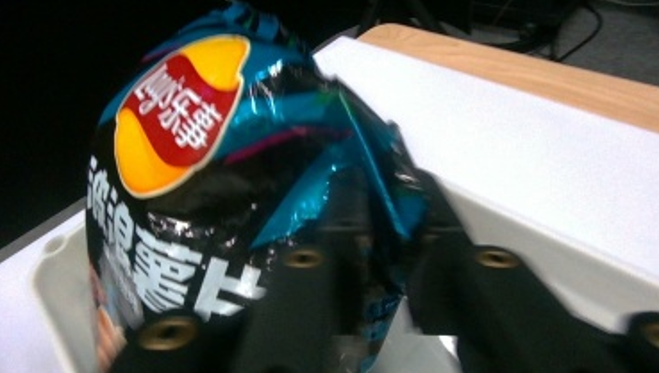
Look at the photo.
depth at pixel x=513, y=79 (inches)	14
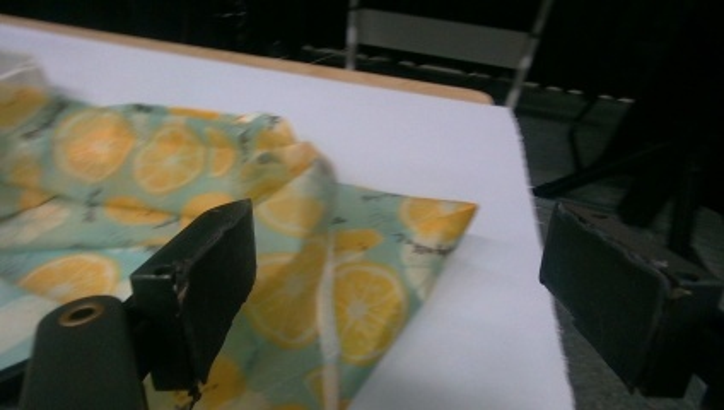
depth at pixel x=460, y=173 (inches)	12
